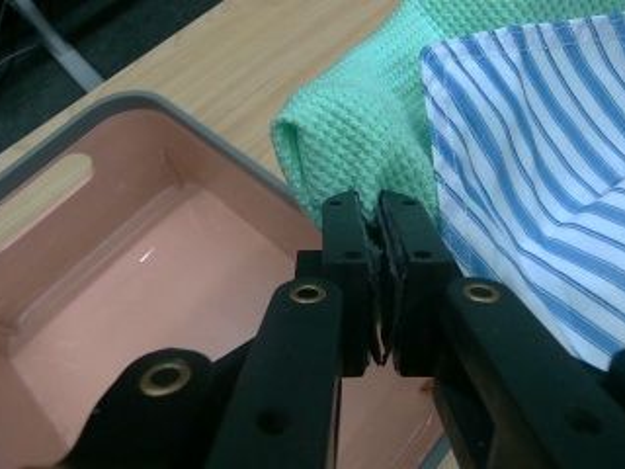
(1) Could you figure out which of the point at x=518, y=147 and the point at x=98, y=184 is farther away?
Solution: The more distant is the point at x=98, y=184.
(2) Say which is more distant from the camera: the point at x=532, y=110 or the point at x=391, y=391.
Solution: The point at x=391, y=391 is farther.
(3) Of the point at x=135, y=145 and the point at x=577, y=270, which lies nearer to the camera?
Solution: The point at x=577, y=270, by the look of it.
